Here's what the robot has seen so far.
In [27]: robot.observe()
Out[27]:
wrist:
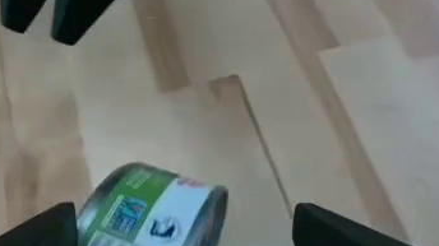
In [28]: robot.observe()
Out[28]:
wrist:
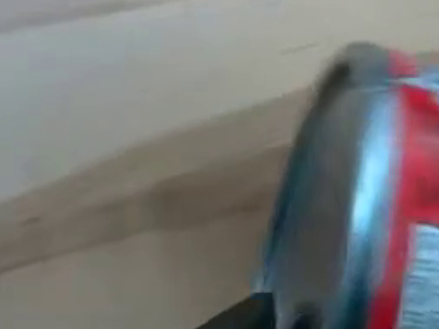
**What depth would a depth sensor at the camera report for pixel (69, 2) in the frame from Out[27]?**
0.155 m

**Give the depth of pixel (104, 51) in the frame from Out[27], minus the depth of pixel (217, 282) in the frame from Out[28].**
0.089 m

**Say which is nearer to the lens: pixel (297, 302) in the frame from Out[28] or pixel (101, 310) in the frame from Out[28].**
pixel (297, 302) in the frame from Out[28]

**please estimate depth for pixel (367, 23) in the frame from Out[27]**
0.246 m

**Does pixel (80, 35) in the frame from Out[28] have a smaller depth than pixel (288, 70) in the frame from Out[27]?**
yes

